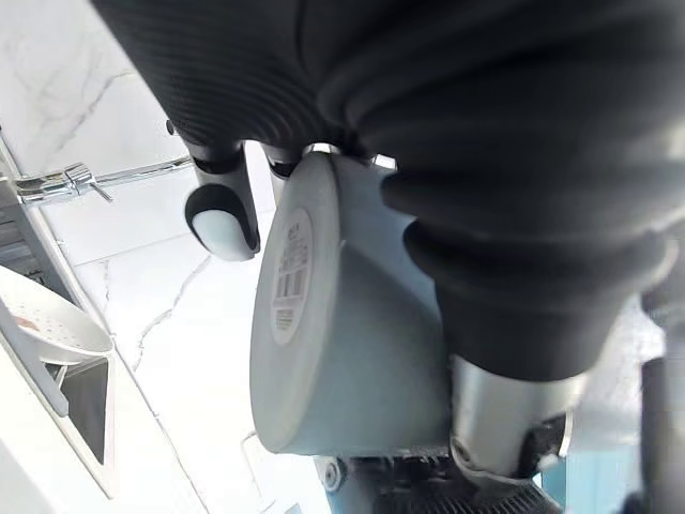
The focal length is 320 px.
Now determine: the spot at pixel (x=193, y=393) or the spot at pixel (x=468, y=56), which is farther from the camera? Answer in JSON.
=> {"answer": "spot at pixel (x=193, y=393)"}
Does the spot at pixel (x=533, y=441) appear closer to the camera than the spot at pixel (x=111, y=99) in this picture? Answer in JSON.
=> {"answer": true}
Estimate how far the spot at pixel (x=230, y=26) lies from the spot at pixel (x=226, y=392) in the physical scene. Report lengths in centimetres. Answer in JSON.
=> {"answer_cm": 89.9}
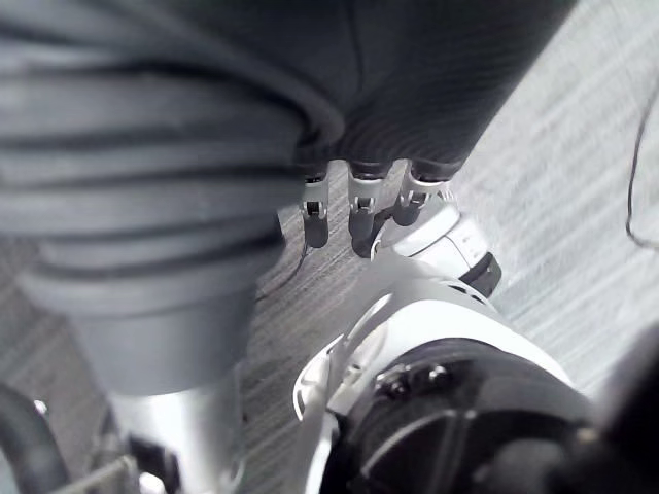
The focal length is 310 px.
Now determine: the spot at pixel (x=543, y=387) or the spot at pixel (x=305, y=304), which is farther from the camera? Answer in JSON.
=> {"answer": "spot at pixel (x=305, y=304)"}
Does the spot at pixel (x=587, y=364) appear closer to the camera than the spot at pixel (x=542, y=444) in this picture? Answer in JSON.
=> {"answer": false}
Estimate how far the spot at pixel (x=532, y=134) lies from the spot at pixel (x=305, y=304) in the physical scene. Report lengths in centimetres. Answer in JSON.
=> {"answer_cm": 52.6}
